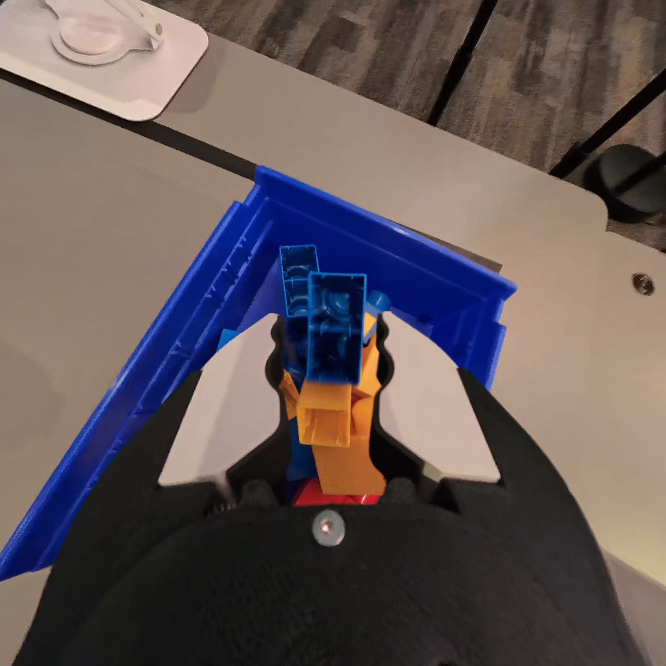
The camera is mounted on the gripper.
Question: Which of the surface at (125, 56) and the surface at (241, 481) is the camera farther from?
Answer: The surface at (125, 56) sits farther back.

Question: Camera distance of the surface at (394, 444)?
Answer: Estimated at 69 mm.

Question: Estimate depth: the surface at (365, 456).
Answer: 183 mm, roughly.

Question: Is the surface at (603, 57) or is the surface at (332, 148) the farther one from the camera?
Answer: It would be the surface at (603, 57).

Question: Q: distance between the surface at (365, 456) and the surface at (394, 444)?
Answer: Looks like 126 mm.

Question: distance camera the surface at (203, 10)
Answer: About 1331 mm.

